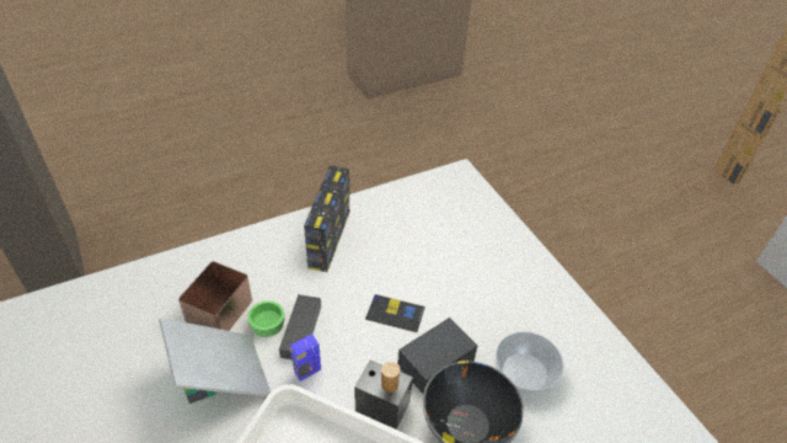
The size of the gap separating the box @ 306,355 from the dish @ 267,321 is 6.9 cm.
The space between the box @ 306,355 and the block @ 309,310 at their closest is 0.6 cm.
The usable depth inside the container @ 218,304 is 5.8 cm.
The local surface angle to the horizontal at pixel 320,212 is 0 degrees.
